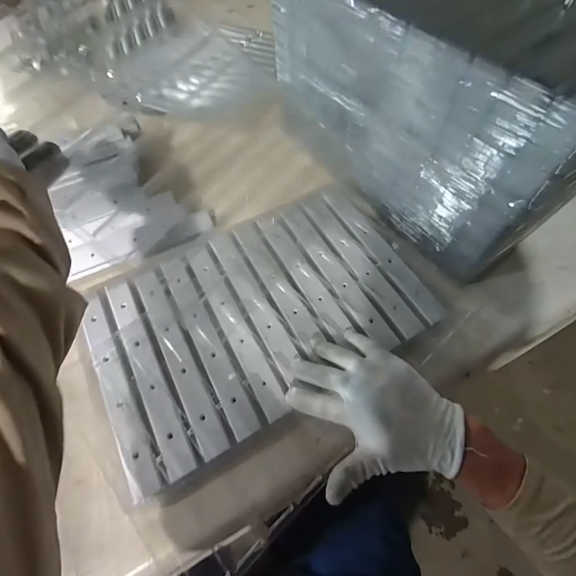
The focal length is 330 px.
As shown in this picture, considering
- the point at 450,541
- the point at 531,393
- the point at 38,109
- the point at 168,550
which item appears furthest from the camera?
the point at 531,393

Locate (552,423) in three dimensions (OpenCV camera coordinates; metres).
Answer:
(0.855, 0.440, 1.088)

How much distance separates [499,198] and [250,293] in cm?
30.9

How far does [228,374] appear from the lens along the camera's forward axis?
0.397 meters

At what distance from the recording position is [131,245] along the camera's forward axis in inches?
19.25

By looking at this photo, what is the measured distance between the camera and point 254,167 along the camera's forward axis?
24.10 inches

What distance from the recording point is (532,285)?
0.455m

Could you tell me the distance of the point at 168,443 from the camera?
35.8 cm

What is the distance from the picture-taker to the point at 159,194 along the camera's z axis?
524 mm

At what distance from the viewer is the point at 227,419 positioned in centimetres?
37.2

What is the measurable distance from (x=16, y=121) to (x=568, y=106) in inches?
21.33

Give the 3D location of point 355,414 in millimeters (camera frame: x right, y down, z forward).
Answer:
(66, 125, 329)

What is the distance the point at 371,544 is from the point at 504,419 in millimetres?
817

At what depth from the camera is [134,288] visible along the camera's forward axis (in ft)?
1.454

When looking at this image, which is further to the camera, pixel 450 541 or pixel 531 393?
pixel 531 393

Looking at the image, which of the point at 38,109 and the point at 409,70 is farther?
the point at 38,109

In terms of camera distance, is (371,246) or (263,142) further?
(263,142)

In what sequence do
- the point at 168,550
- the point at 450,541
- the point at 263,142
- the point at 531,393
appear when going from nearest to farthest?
the point at 168,550
the point at 263,142
the point at 450,541
the point at 531,393

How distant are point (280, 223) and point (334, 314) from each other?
16.1cm

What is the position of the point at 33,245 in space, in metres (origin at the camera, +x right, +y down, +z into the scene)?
(-0.199, -0.033, 0.254)

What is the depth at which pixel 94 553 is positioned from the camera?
33.3 centimetres

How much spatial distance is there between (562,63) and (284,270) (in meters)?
0.354

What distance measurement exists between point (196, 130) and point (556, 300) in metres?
0.595
